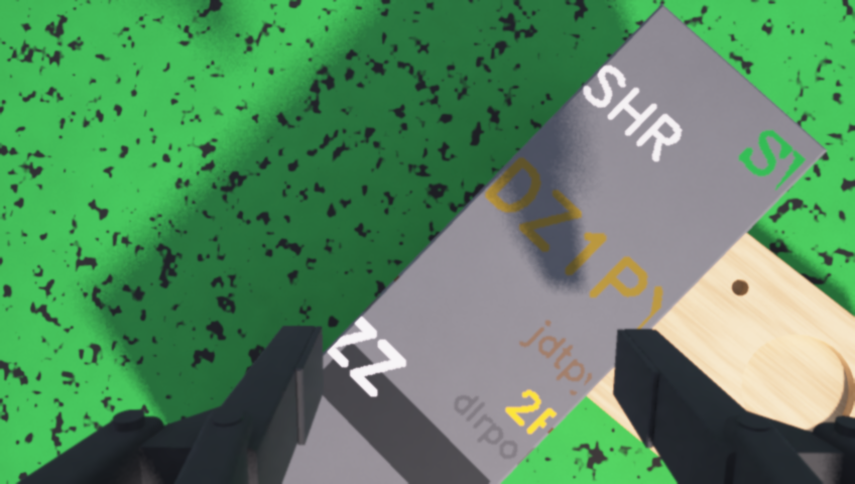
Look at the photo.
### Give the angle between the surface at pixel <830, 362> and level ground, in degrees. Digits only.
0

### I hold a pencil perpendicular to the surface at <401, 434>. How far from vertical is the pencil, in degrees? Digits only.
0

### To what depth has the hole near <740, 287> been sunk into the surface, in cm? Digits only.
0.6

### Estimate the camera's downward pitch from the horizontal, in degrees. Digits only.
85

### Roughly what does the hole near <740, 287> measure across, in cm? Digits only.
0.6

